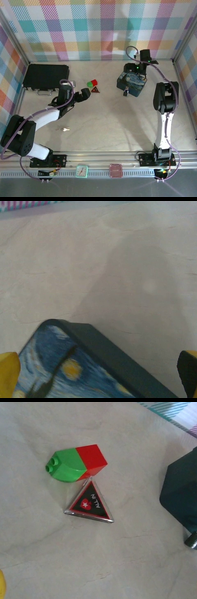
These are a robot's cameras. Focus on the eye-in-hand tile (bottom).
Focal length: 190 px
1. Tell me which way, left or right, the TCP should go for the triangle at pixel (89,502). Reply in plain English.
In this image, the triangle at pixel (89,502) sits on the gripper's left.
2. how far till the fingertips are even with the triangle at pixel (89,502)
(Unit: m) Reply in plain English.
The forward offset of the triangle at pixel (89,502) from the gripper's fingertips along the approach axis is 0.153 meters.
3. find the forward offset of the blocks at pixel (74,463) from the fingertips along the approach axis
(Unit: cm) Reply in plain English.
The forward distance from the fingertips along the gripper's axis to the blocks at pixel (74,463) is 15.6 centimeters.
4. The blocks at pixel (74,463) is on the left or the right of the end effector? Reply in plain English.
To grasp the blocks at pixel (74,463), the jaws have to slide left.
